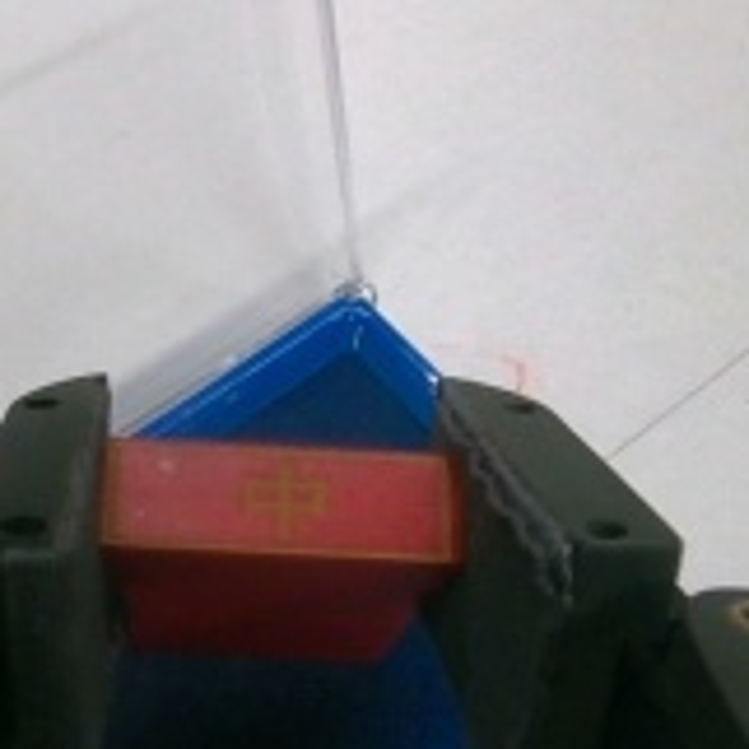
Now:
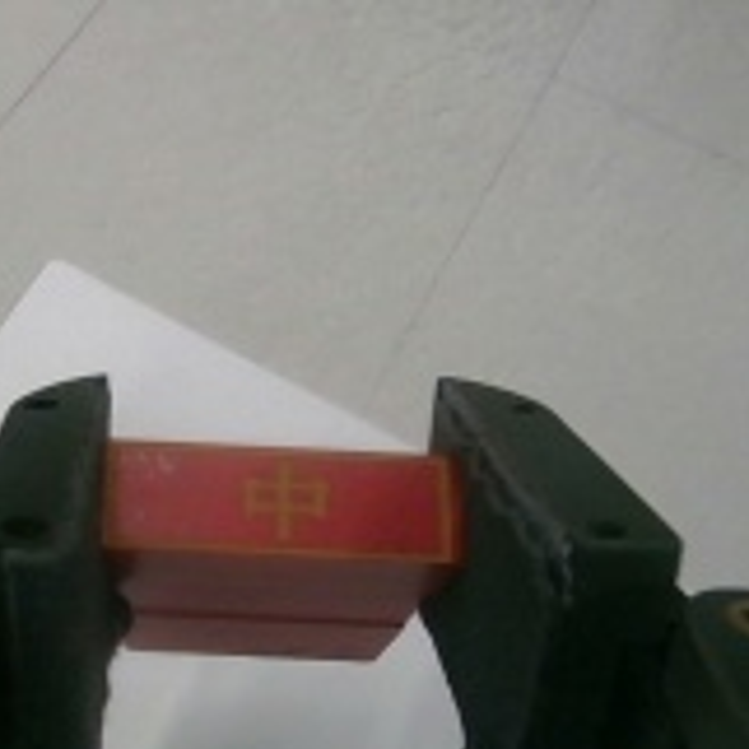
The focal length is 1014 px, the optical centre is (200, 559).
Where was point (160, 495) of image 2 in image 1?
moved
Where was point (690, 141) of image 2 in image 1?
out of view
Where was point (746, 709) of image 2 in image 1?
on the gripper
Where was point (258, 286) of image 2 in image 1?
out of view
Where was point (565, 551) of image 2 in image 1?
on the gripper
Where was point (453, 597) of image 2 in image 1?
on the gripper
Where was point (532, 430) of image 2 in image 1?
on the gripper
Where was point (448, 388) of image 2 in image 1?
on the gripper
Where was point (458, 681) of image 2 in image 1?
on the gripper
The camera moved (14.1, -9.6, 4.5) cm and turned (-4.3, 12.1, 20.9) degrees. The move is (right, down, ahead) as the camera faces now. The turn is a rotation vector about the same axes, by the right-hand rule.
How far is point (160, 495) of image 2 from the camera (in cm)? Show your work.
Match in image 1: it moved, so can't triangulate
Depth ≈ 10.0 cm
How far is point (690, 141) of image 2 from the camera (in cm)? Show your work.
Match in image 1: out of view, so can't triangulate
Depth ≈ 21.5 cm
